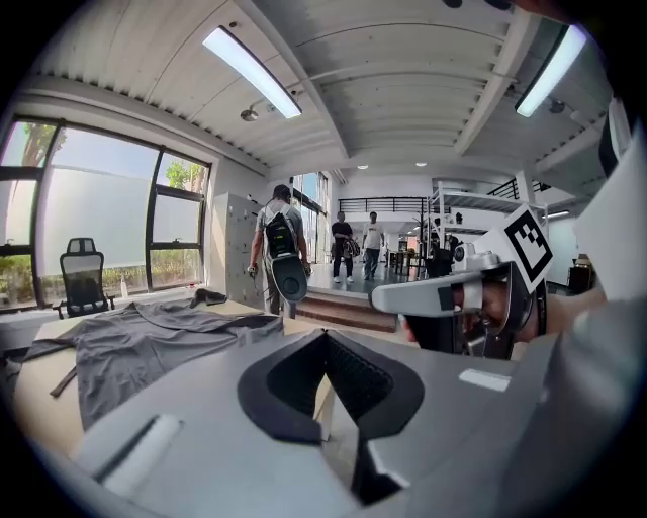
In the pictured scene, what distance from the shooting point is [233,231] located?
6.889 feet

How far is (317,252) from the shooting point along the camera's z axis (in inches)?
230.37

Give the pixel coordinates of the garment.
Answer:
[152,340]

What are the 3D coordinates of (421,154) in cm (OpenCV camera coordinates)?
(164.6, -168.6, 197.0)

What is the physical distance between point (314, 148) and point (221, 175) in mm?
1734

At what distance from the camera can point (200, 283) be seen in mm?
2269

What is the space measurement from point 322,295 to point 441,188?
2501 millimetres

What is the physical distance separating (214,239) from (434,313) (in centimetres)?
265.6

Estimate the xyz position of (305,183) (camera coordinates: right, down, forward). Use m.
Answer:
(-0.557, -2.634, 5.194)

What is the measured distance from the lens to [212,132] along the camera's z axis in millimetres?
1717

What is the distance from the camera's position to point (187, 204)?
77.21 inches

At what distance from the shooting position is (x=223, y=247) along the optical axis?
6.562 ft

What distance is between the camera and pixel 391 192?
211.16 inches

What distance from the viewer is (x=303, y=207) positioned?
16.853 feet

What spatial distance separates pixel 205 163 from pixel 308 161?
1.943 m

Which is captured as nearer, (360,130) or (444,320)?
(444,320)

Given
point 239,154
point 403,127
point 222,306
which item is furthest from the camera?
point 239,154

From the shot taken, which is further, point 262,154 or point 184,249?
point 262,154
